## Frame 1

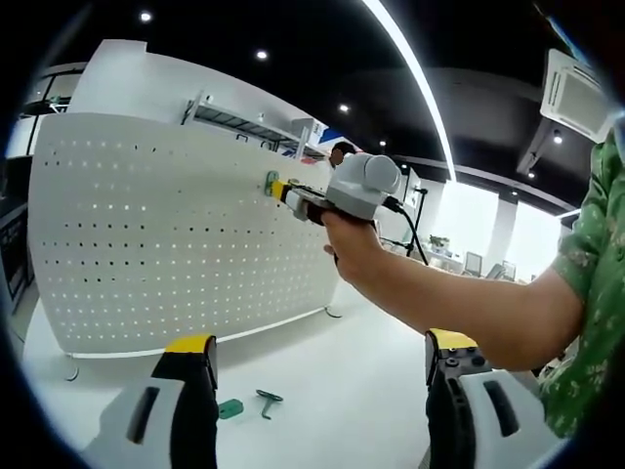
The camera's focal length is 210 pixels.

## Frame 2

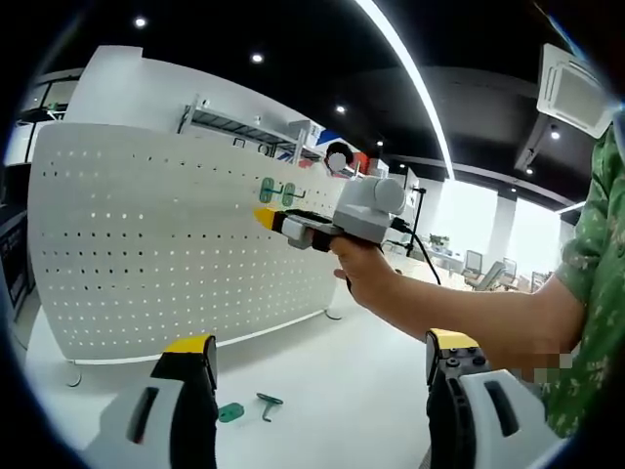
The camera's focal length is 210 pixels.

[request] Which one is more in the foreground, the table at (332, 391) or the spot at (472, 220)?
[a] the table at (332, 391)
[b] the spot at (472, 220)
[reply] [a]
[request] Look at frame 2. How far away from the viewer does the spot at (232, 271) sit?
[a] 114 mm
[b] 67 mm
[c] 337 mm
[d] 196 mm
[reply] [c]
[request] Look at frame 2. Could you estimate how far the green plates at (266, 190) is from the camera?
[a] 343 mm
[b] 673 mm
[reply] [a]
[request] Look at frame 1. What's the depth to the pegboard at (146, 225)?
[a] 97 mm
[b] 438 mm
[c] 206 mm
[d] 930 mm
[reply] [c]
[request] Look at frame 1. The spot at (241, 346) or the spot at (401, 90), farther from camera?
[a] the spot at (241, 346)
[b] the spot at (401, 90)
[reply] [b]
